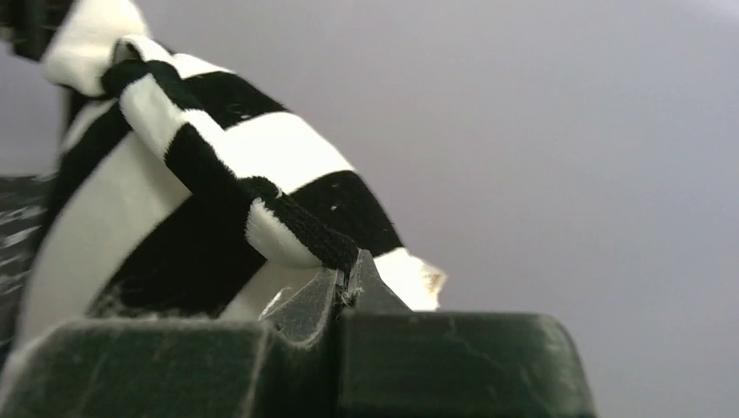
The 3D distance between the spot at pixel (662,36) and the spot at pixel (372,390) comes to twenty-six inches.
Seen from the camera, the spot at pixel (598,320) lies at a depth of twenty-one inches.
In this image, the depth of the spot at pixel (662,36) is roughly twenty inches.
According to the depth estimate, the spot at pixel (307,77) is twenty-seven inches from the camera.
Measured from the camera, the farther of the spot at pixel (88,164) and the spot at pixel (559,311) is the spot at pixel (559,311).
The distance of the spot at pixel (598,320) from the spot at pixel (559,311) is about two inches.
